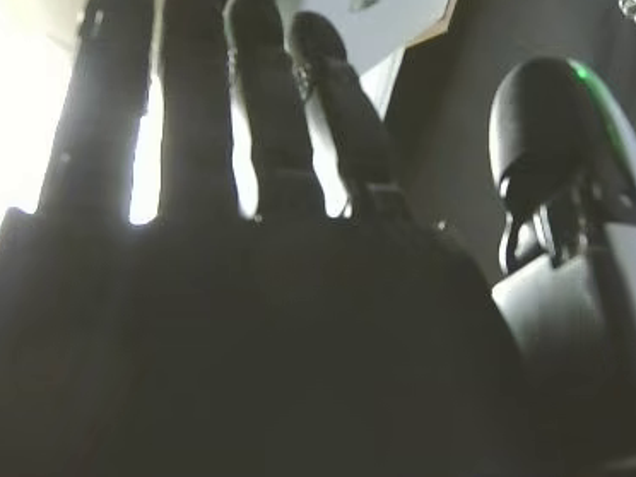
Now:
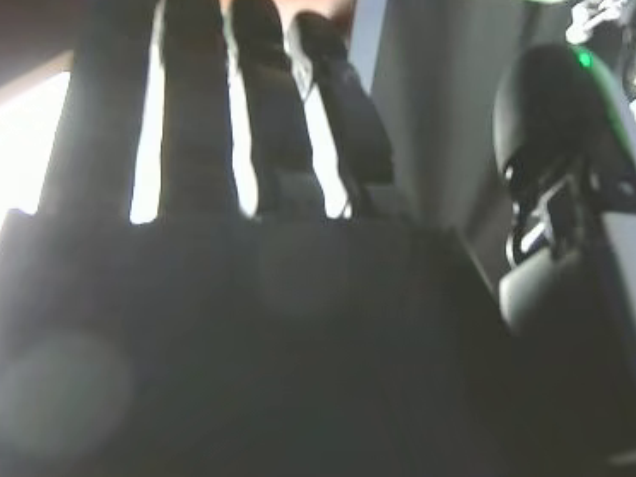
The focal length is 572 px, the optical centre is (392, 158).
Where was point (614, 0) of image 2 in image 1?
out of view
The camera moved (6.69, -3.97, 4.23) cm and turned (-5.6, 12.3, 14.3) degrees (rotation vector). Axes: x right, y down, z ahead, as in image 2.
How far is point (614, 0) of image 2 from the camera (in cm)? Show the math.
Same point in image 1: out of view, so can't triangulate
Depth ≈ 48.6 cm
